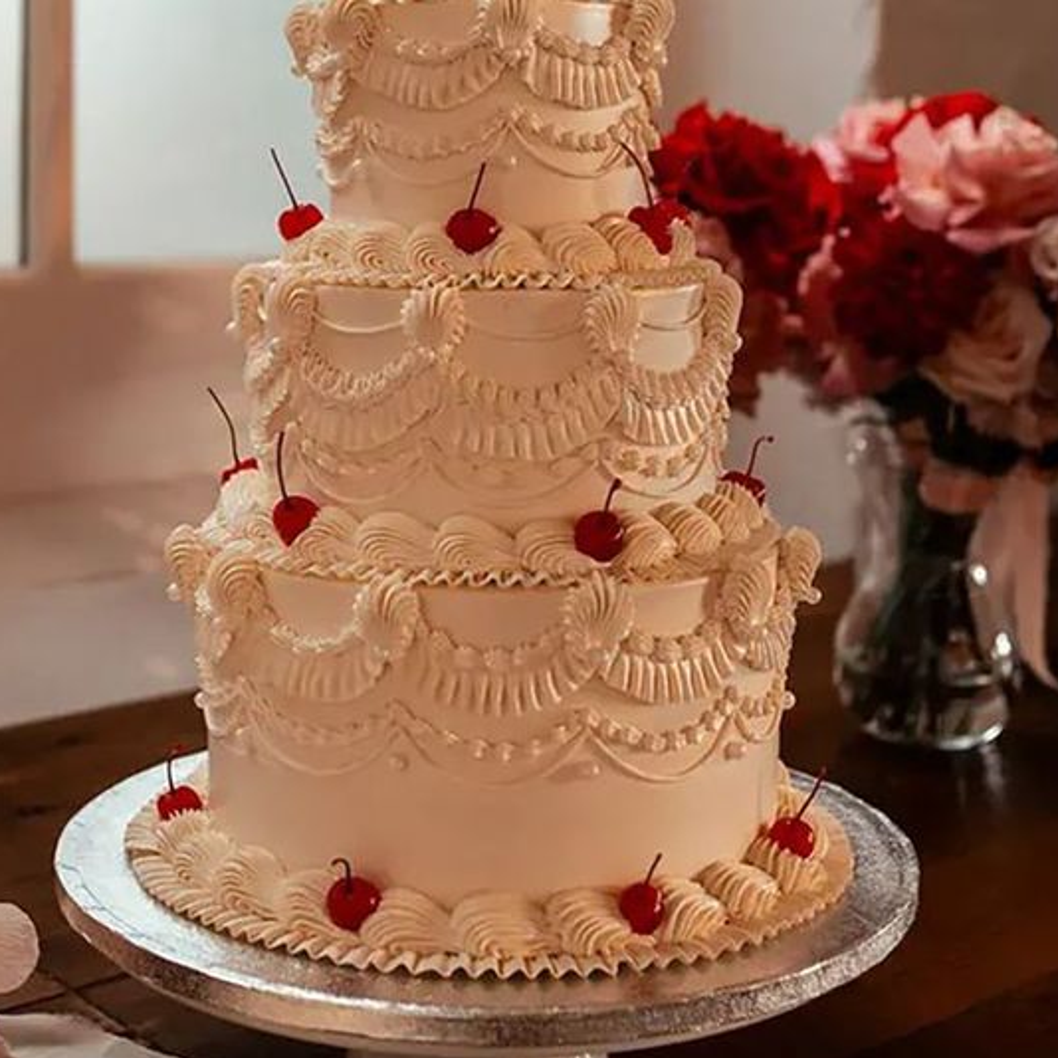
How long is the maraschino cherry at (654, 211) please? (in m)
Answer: 0.05 m
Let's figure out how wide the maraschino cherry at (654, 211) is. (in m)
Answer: 0.02 m
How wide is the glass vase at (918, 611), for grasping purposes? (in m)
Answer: 0.08 m
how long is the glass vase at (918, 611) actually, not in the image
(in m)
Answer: 0.18 m
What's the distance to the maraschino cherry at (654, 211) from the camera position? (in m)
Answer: 1.41 m
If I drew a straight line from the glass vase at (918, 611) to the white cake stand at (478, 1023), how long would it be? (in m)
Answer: 0.64 m
